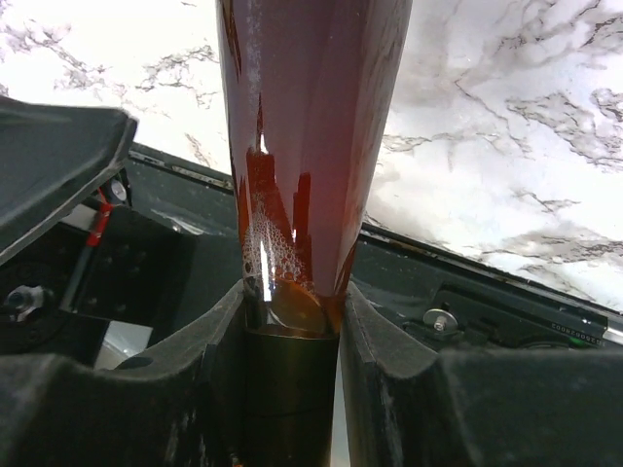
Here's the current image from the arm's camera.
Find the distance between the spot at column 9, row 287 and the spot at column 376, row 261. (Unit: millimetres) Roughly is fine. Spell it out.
Two hundred fifty-seven millimetres
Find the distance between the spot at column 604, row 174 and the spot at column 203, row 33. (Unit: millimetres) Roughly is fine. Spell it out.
Three hundred four millimetres
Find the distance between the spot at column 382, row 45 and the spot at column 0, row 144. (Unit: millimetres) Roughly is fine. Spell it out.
One hundred two millimetres
